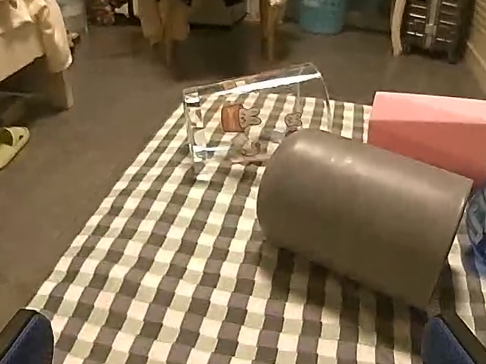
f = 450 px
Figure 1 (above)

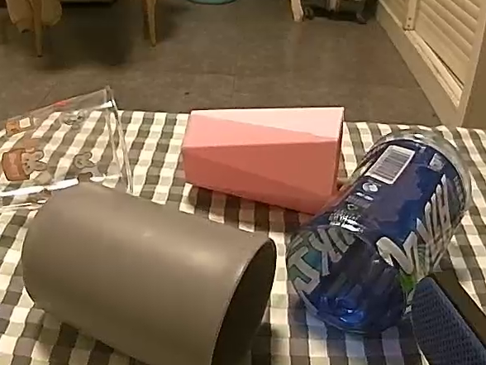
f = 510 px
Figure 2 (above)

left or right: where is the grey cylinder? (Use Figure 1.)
Right
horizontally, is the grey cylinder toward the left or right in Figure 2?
Left
